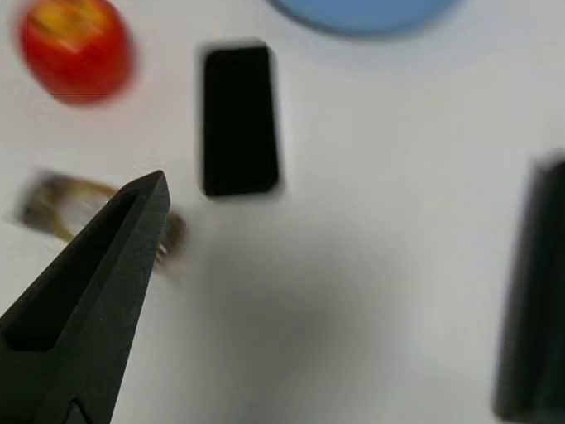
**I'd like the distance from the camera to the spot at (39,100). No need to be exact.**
17 inches

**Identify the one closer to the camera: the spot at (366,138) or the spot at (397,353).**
The spot at (397,353)

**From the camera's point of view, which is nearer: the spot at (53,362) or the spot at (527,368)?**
The spot at (53,362)

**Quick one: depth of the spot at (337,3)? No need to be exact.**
17 inches

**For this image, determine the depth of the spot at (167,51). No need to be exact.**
17 inches

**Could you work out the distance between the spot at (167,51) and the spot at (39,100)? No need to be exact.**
4 inches

